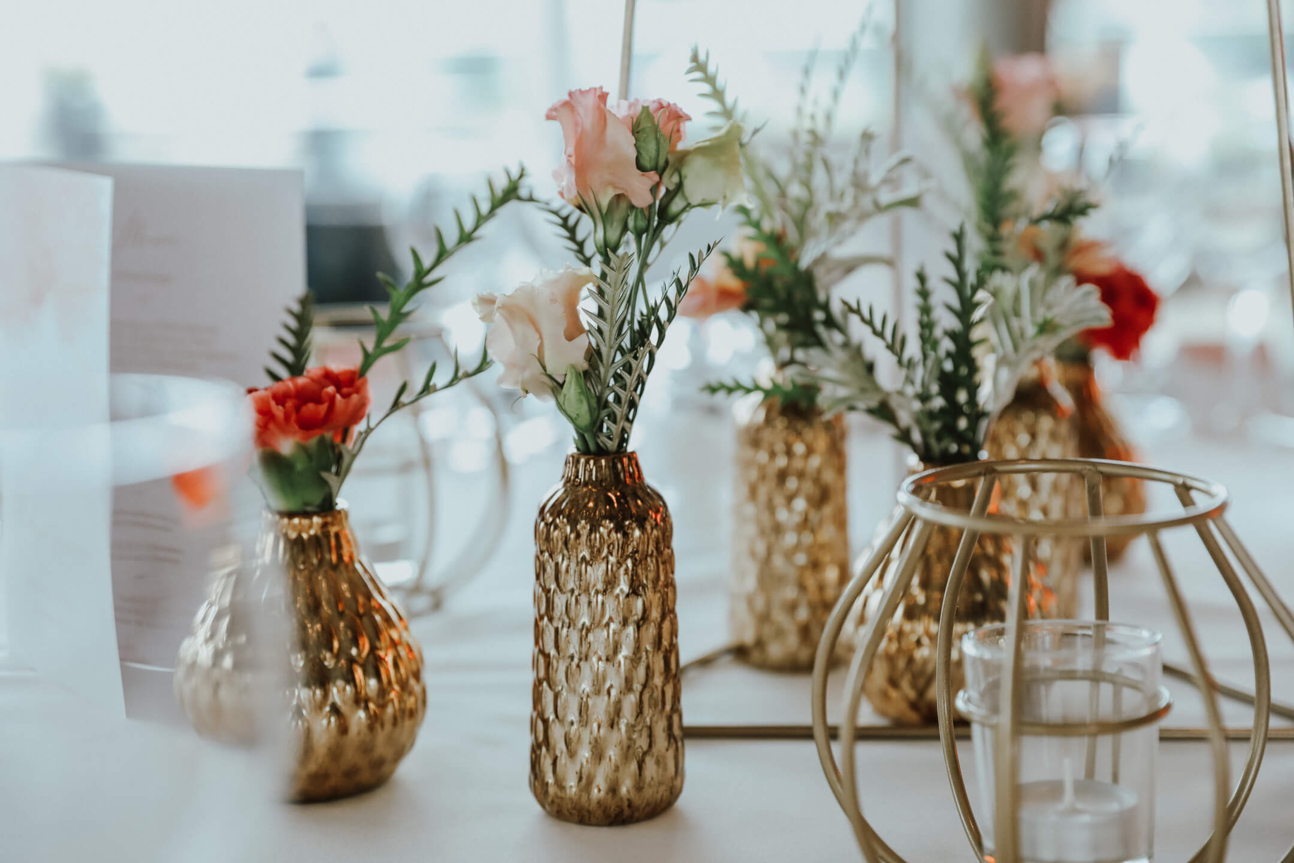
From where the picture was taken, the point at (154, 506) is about 51 cm away.
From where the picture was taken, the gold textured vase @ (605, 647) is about 68 cm away.
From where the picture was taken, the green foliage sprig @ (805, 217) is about 84 cm away.
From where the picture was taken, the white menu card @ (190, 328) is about 79 cm away.
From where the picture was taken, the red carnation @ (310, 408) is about 68 cm away.
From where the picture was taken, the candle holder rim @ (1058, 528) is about 55 cm away.
